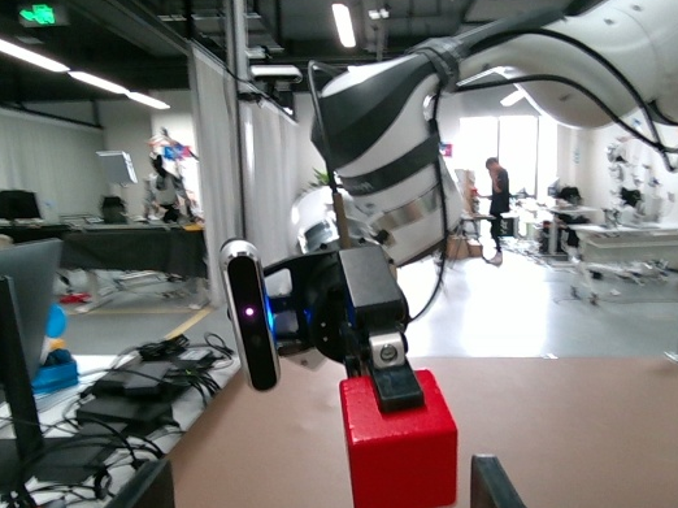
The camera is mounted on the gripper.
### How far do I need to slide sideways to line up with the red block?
right 3.5 centimeters

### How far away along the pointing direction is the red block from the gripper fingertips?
11.0 centimeters

